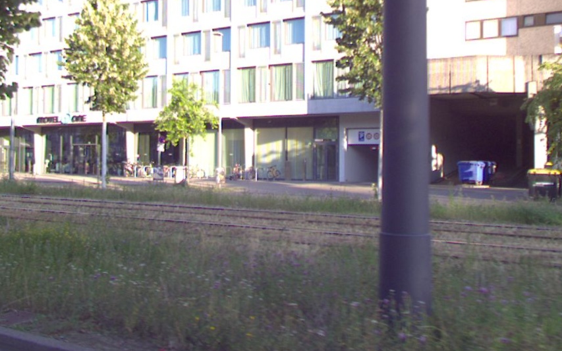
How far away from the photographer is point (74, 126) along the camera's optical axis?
53.9 m

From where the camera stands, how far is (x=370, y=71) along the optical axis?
16102 mm

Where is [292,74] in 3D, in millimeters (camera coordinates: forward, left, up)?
(41892, -697, 6288)

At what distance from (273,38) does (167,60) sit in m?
8.83

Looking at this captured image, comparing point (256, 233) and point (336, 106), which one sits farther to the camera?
point (336, 106)

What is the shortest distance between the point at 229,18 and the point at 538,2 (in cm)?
2104

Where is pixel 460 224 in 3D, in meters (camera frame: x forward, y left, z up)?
(12.87, -3.41, -0.91)

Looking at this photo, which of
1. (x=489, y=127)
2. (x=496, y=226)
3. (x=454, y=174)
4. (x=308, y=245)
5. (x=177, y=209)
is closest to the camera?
(x=308, y=245)

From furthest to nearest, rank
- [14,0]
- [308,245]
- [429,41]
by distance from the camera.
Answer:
1. [308,245]
2. [14,0]
3. [429,41]

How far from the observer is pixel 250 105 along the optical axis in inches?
1707

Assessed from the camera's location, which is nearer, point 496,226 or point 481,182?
point 496,226

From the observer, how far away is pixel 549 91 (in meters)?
27.9

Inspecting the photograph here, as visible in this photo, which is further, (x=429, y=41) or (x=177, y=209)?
(x=177, y=209)

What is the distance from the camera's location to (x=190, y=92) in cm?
3729

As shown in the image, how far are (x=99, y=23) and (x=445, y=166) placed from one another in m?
29.5

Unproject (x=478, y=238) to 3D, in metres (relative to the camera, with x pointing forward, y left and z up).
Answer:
(10.85, -3.16, -0.97)

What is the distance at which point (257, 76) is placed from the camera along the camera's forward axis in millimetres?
43221

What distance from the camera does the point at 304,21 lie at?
41.1 meters

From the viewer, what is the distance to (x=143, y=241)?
853 cm

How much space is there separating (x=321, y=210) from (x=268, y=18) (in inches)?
1133

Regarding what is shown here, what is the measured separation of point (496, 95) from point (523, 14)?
9.83 m

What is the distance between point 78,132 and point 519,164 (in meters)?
34.9

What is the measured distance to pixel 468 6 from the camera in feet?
157
